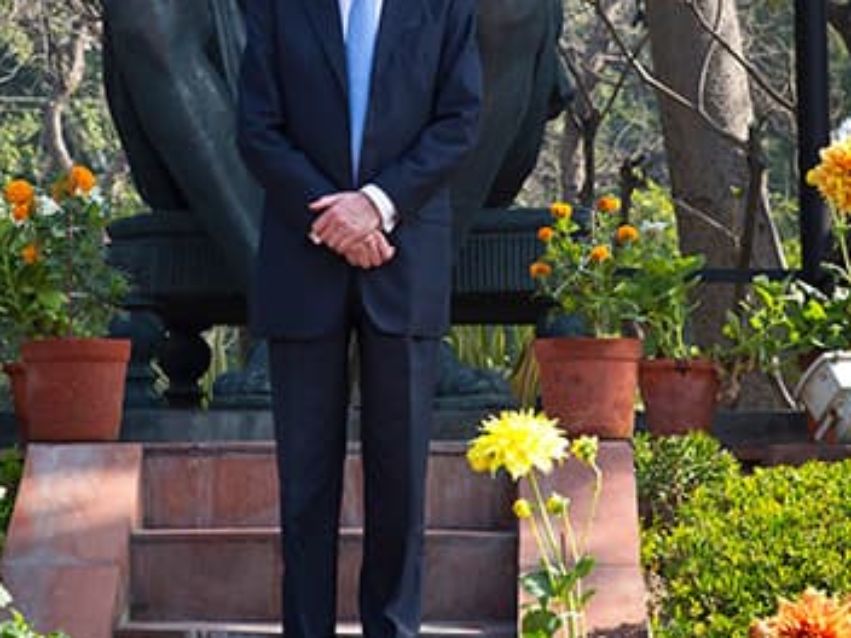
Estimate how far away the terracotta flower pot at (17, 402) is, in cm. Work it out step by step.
Endpoints: (10, 361), (27, 441)
Real size ~ 17.8 cm
Size in pixels = sqrt((27 - 10)**2 + (441 - 361)**2) = 82 px
Focal length ~ 2820 px
Depth = focal length * real size / size in pixels = 2820 * 17.8 / 82 = 612.1 cm
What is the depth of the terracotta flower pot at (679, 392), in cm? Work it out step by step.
Endpoints: (640, 390), (719, 390)
Real size ~ 18.1 cm
Size in pixels = 719 - 640 = 79 px
Depth = focal length * real size / size in pixels = 2820 * 18.1 / 79 = 646.1 cm
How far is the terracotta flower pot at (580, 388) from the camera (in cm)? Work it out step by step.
Endpoints: (539, 388), (638, 388)
Real size ~ 20.8 cm
Size in pixels = 638 - 539 = 99 px
Depth = focal length * real size / size in pixels = 2820 * 20.8 / 99 = 592.5 cm
